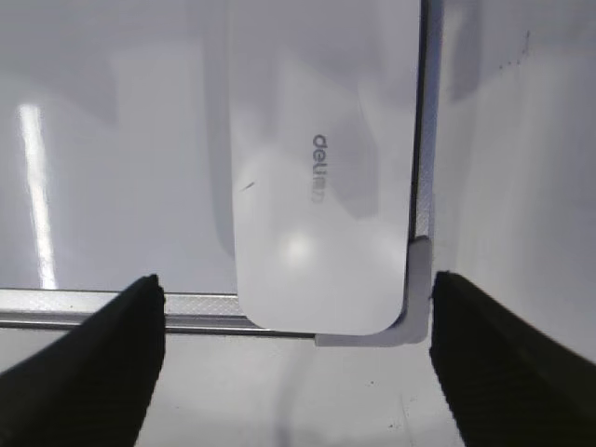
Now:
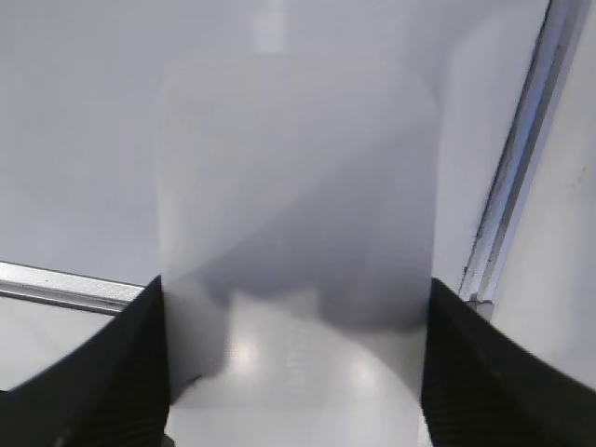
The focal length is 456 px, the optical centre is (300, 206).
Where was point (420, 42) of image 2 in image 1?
out of view
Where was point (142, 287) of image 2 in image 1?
[32, 291]
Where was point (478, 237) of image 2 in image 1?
[416, 164]
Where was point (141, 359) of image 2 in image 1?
on the gripper
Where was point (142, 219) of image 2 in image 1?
[11, 213]
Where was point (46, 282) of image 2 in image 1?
out of view
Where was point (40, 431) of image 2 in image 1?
on the gripper
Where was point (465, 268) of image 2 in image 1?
[408, 208]
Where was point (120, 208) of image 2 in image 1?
out of view
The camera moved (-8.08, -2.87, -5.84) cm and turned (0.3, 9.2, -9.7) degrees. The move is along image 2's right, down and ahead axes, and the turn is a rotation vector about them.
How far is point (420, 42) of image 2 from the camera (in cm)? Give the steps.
Match in image 1: out of view, so can't triangulate
Depth by eye ≈ 22.2 cm
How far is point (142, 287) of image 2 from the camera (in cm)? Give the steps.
Match in image 1: (32, 291)
Lens distortion: small
Without the rotation = (32, 291) rotated by (-0.3, -9.2, 9.7) degrees = (-91, 245)
Disparity in x = -91 − 142 = -233 px
Pixels from centre = -91 − 300 = -391 px
Depth = (focal length × move right − pixels from centre × move ahead) ÷ disparity = (456 × (-8.08) − (-391) × (-5.84)) ÷ (-233) = (-3684.48 − 2283.44) ÷ (-233) = -5967.92 ÷ (-233) = 25.6 cm
